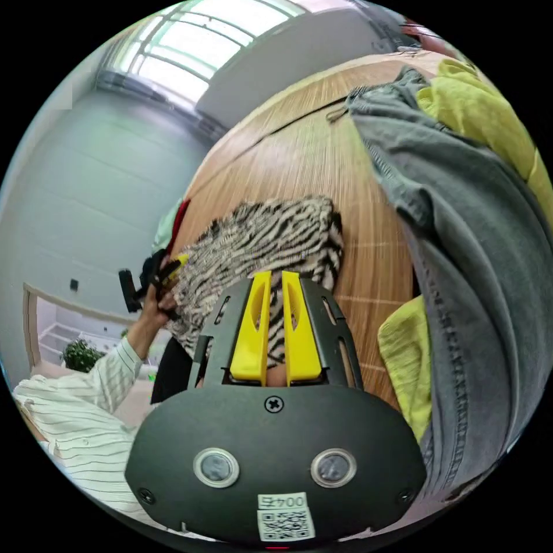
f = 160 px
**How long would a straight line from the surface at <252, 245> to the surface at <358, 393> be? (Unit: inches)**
About 10.3 in, straight-line.

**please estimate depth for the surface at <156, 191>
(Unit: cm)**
125.7 cm or so.

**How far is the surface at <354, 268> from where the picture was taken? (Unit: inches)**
Maybe 6.5 in.

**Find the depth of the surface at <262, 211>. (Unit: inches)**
Roughly 11.8 in.

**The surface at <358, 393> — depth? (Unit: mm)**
Close to 44 mm.

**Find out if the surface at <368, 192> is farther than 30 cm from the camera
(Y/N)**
N.

